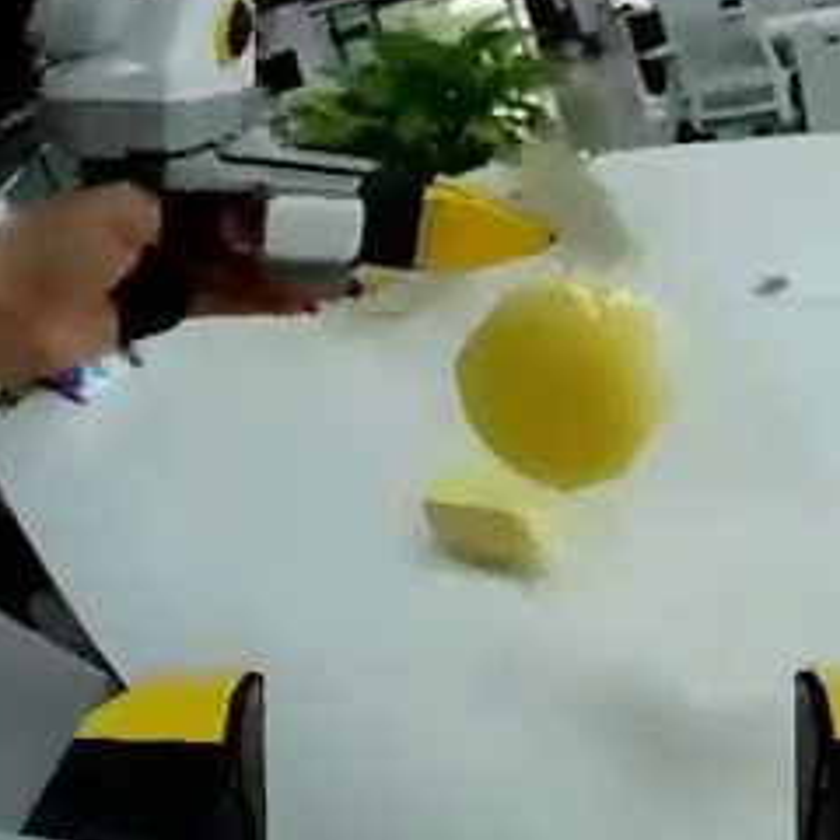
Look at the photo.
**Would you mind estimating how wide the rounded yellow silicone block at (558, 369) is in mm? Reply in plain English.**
A grasp on the rounded yellow silicone block at (558, 369) requires a jaw opening of about 75 millimetres.

